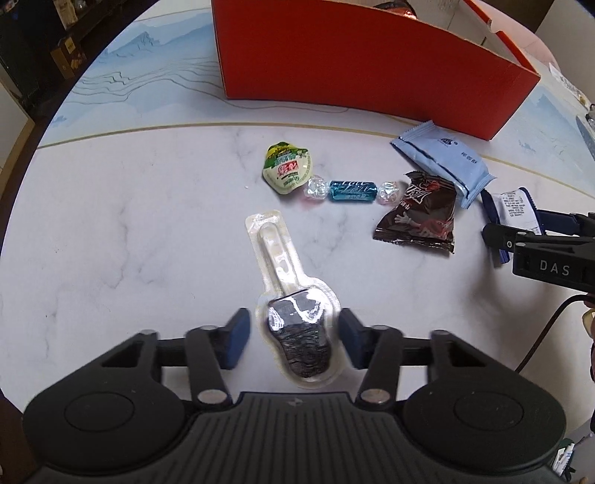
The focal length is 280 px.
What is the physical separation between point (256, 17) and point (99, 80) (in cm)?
25.6

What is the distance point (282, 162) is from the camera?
0.191 metres

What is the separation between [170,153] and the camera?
0.208 meters

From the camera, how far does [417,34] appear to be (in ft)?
0.460

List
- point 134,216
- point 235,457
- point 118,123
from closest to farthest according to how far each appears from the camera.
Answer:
point 235,457, point 134,216, point 118,123

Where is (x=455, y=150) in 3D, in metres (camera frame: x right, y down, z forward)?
(0.143, -0.086, 0.206)

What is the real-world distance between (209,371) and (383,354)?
0.054 metres

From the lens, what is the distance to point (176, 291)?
0.173m

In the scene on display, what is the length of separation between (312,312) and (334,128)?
157 millimetres

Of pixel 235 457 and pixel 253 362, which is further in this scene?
pixel 253 362

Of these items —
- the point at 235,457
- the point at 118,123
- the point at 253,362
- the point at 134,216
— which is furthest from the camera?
the point at 118,123

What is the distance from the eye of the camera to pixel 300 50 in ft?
0.568

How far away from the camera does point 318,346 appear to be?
0.501ft

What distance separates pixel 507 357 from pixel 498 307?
0.044 metres

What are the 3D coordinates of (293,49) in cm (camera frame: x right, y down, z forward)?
(-0.1, -15.1, 17.2)

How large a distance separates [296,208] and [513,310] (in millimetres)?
203

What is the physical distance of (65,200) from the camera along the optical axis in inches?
7.48

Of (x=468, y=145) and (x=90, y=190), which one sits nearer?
(x=90, y=190)

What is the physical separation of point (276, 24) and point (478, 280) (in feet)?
0.807

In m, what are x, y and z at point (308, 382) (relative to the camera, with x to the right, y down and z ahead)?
(0.009, 0.082, 0.155)

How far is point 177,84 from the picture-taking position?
0.237 m

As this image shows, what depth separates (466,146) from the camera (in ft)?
0.679
